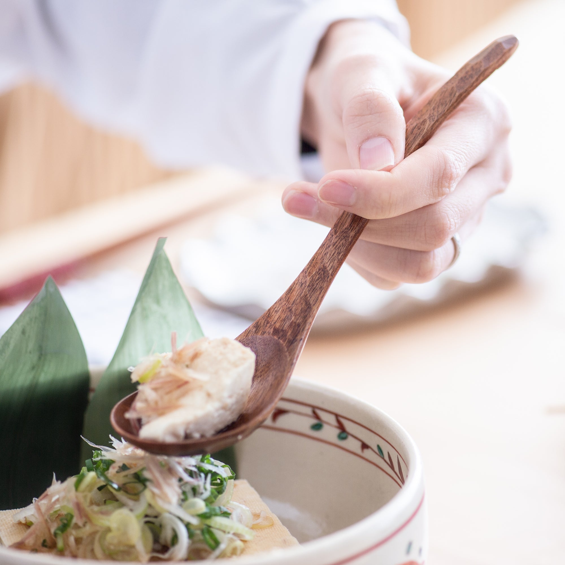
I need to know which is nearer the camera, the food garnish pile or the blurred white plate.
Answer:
the food garnish pile
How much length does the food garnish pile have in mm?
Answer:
71 millimeters
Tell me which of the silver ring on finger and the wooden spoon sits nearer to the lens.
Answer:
the wooden spoon
